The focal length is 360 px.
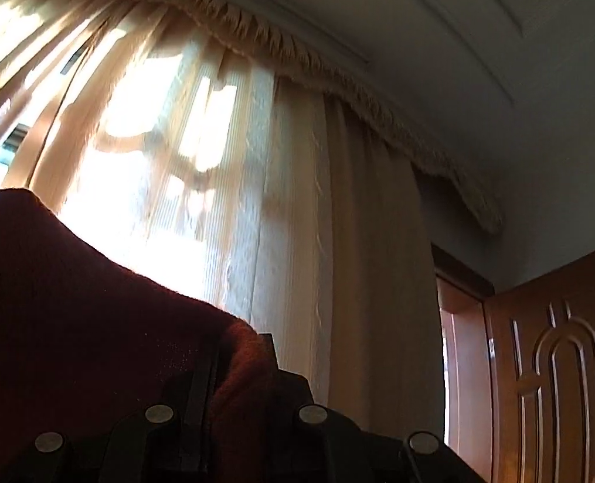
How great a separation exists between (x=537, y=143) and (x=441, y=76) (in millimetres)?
867

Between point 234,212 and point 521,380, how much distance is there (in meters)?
1.586

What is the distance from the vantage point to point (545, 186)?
1861 millimetres

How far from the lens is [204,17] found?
1.086 meters

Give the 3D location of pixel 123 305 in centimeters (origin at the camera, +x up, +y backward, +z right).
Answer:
(-2.3, -11.8, -6.2)

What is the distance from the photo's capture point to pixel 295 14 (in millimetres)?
1385

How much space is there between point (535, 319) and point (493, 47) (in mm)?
1403

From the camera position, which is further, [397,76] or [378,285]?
[397,76]

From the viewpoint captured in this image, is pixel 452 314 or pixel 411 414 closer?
pixel 411 414

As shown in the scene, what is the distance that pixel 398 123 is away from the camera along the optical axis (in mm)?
1540

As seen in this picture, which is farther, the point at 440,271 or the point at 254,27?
the point at 440,271

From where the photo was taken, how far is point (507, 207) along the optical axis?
6.715 ft

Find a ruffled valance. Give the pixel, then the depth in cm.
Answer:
(228, 9), 115.9 cm

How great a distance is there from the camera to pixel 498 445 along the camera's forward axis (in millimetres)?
1321

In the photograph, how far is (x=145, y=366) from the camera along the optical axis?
0.116 m

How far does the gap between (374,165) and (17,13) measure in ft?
4.477

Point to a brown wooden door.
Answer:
(555, 393)

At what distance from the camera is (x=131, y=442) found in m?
0.061

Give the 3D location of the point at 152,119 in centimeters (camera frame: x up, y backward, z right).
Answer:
(30.8, -81.2, -34.8)
